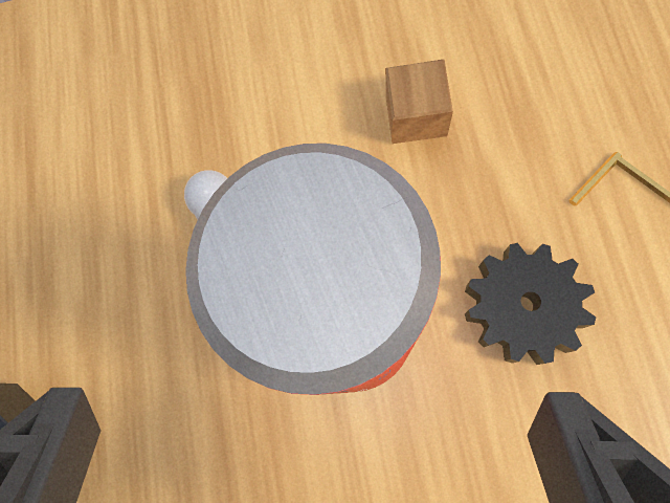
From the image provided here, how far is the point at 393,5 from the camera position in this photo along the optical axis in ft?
0.902

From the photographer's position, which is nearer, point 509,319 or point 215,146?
point 509,319

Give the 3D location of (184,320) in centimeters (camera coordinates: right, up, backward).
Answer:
(-6.9, -3.1, -24.6)

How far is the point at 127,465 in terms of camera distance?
232 millimetres

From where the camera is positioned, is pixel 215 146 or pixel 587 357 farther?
pixel 215 146

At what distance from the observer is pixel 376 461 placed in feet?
0.734

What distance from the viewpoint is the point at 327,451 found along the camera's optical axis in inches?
8.91

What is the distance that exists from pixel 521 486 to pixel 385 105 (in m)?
0.175

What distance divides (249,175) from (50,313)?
18.7cm

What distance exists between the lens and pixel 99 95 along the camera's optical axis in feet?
0.916

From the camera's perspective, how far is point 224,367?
23.9cm

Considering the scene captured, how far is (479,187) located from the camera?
24.8 centimetres

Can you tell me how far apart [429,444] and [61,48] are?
0.274 m

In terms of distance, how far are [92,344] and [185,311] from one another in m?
0.047

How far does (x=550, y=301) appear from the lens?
220 millimetres

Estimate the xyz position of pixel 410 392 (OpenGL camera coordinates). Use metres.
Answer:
(0.031, -0.059, -0.229)
